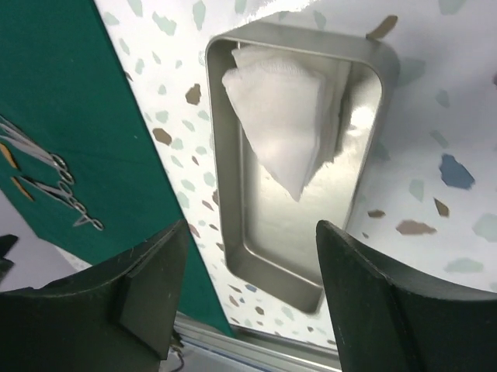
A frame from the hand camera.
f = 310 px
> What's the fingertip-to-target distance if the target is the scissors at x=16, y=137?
Distance is 445 millimeters.
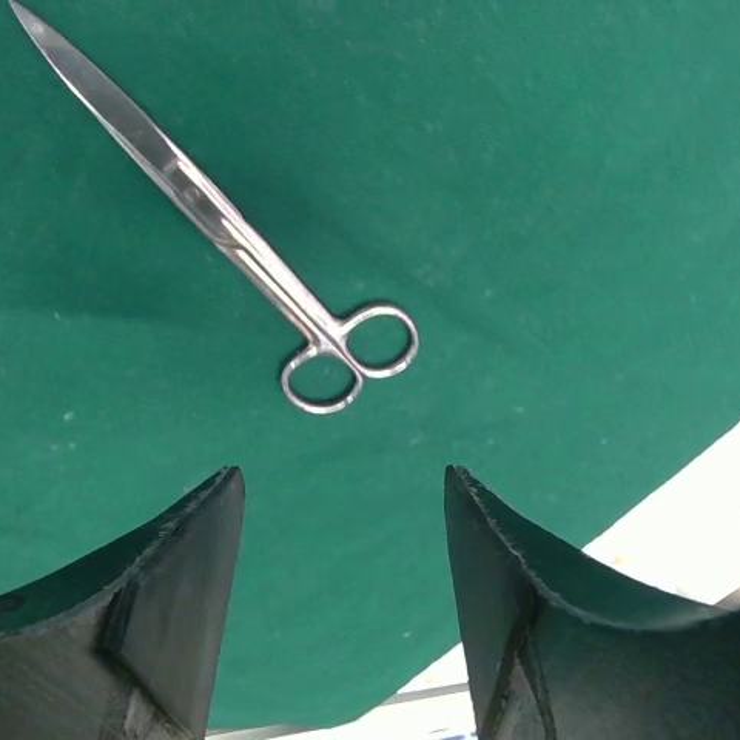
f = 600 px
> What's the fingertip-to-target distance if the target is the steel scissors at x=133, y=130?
Distance is 94 millimeters.
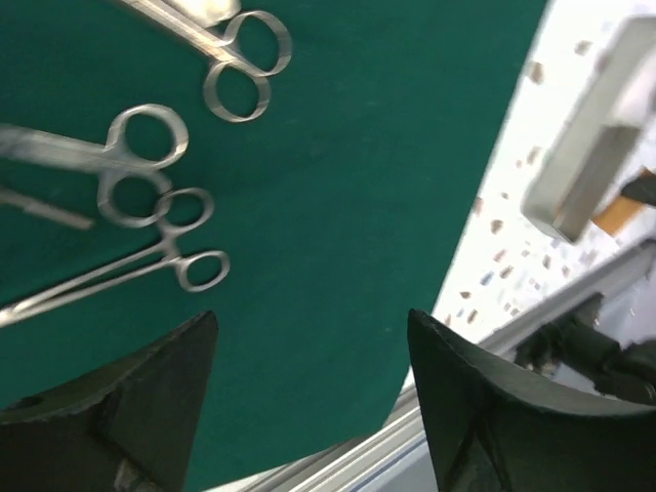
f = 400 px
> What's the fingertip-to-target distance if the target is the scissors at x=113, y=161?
Distance is 105 millimeters.
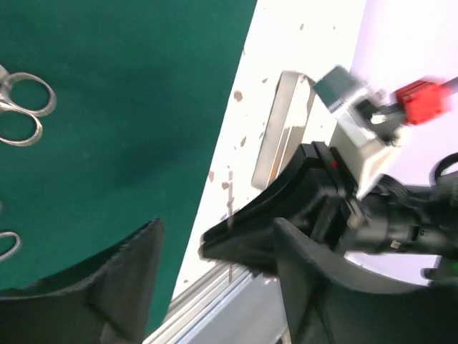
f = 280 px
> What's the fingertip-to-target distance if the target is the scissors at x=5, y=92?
Distance is 160 millimeters.
